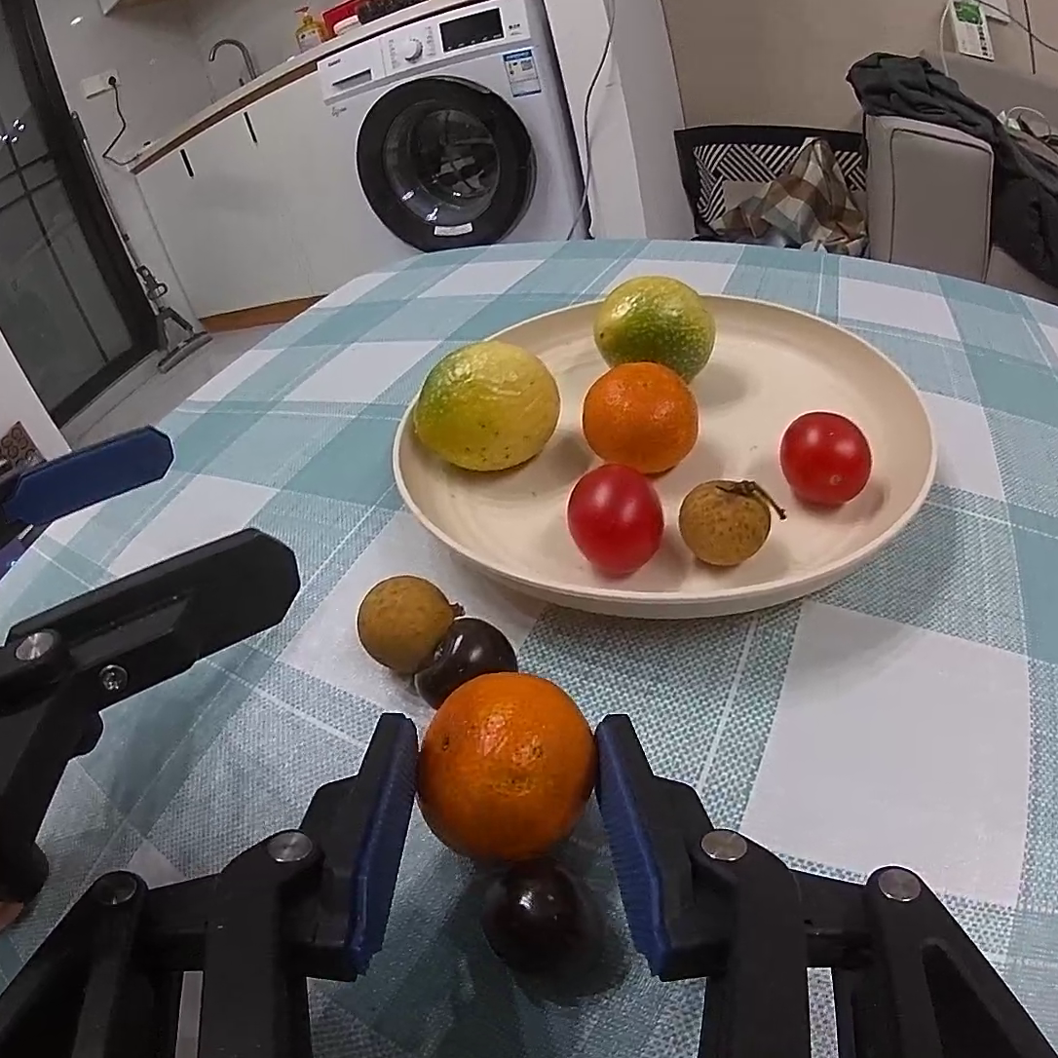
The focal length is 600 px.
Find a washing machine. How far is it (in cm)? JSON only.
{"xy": [451, 123], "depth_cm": 115.1}
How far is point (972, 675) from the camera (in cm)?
12.8
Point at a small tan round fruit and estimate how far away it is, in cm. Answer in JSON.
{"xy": [727, 518], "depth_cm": 15.5}
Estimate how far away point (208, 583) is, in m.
0.094
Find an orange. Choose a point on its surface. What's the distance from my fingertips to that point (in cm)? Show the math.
Where the fingertips would meet: pixel (509, 755), depth ~ 12.9 cm
Orange: pixel (505, 774), depth ~ 10.6 cm
Forward = object depth - fingertip depth = 10.6 - 12.9 = -2.3 cm
Right of the fingertips ~ -0.1 cm
Down from the fingertips ~ -0.3 cm
Total distance = sqrt(forward**2 + right**2 + down**2) = sqrt((-2.3)**2 + (-0.1)**2 + (-0.3)**2) = 2.3 cm
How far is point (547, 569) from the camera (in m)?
0.186
